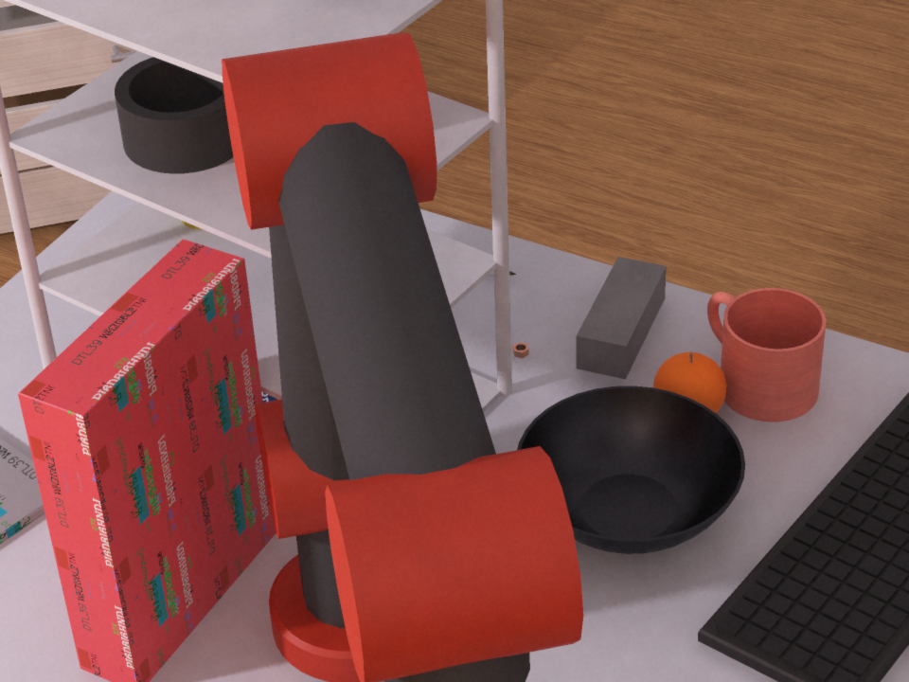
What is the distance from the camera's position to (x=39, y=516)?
1.660m

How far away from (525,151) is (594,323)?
1438mm

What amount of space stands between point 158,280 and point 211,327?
0.050m

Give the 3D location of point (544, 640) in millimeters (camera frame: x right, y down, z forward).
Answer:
(43, 141, 959)

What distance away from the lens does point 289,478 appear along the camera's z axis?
1396 mm

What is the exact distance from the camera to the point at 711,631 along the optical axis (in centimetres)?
151.9

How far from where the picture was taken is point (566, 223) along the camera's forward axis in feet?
9.939

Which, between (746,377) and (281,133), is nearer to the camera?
(281,133)

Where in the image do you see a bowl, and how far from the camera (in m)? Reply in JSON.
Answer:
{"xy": [639, 466], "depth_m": 1.674}

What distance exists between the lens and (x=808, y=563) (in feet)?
5.138

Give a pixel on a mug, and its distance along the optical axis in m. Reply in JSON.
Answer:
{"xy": [765, 370], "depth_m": 1.684}

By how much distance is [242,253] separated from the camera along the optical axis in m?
1.689

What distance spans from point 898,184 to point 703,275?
37.8 cm

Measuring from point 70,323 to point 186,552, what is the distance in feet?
1.359

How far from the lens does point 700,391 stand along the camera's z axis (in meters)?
1.683

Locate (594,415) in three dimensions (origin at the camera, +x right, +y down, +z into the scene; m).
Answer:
(0.115, 0.061, 1.677)

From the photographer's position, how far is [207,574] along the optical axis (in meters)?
1.553

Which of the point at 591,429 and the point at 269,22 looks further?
the point at 591,429

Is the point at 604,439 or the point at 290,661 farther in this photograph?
the point at 604,439
